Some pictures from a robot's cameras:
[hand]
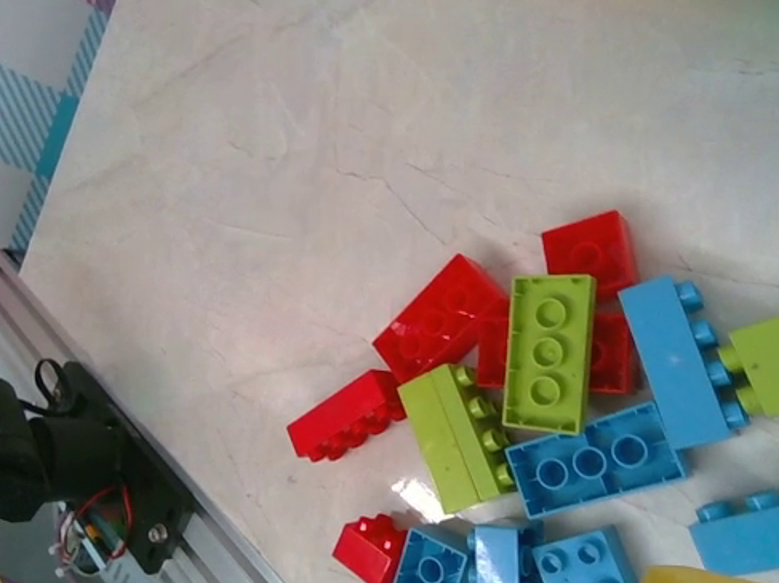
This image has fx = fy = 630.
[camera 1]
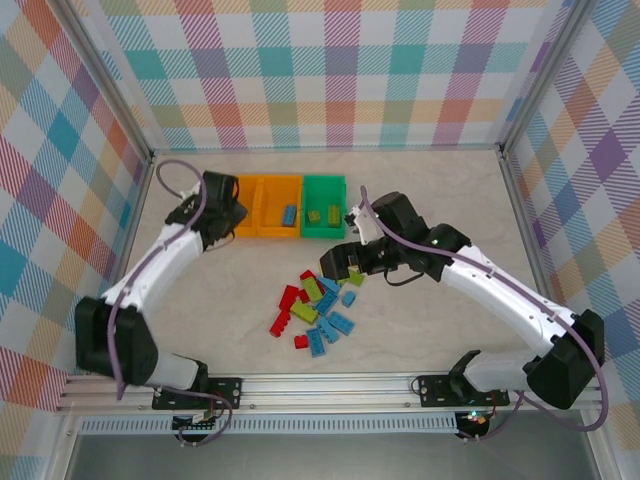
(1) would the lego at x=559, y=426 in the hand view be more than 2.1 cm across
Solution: Yes.
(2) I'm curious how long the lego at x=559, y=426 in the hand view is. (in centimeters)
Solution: About 6.5 cm.
